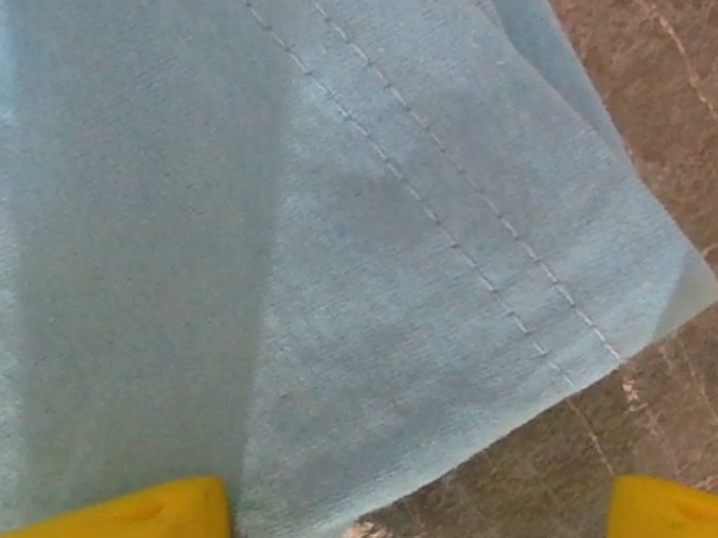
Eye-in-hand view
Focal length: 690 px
- Which way should I jog the tool to line it up with the cloth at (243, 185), left or right? Answer in a sentence.
- The cloth is positioned to the gripper's left.
- Robot, how far forward along the tool axis is the cloth from your fingertips? Answer in a sentence.
- The remaining forward travel before the fingers are even with the cloth is 1.6 cm.
